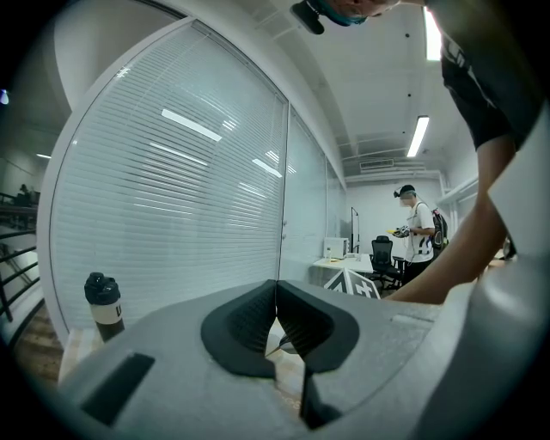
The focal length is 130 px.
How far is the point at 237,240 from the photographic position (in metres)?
0.621

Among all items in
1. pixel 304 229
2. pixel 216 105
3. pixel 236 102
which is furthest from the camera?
pixel 304 229

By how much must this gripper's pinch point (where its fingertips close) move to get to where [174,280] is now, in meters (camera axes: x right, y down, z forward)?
(-0.371, 0.171, 0.262)

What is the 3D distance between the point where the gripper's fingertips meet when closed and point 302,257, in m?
1.140

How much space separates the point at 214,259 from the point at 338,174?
305.1 cm

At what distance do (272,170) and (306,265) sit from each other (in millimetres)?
965

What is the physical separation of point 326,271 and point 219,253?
1613 mm

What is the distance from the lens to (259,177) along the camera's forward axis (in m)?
0.748

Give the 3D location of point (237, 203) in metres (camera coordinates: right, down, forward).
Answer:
(-0.190, -0.076, 0.629)

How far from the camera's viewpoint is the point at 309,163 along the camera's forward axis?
1.382 metres

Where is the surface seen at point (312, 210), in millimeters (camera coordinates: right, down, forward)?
(401, -91, 1385)

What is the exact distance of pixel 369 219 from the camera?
340.8 cm

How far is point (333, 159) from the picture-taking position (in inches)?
92.72

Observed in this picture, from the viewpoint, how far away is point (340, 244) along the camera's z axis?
155.7 centimetres

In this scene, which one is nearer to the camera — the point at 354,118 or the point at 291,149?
the point at 291,149

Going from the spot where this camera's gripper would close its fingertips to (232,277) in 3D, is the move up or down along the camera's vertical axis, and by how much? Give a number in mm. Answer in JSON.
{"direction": "down", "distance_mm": 232}

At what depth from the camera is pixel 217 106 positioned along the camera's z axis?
503 millimetres

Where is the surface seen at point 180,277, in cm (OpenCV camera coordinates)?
(-34.9, 21.7, 39.1)

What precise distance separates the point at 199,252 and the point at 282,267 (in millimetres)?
614

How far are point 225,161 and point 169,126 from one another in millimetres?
283

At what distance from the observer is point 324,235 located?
5.733 ft

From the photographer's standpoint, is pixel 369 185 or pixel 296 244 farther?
pixel 369 185

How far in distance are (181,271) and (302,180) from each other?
1.161 metres

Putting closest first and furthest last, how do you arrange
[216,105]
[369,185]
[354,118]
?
[216,105], [354,118], [369,185]

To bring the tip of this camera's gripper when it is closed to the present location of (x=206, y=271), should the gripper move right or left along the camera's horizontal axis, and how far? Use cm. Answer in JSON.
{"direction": "left", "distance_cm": 29.3}

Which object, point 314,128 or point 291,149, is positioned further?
point 314,128

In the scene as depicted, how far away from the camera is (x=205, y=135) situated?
1.562 ft
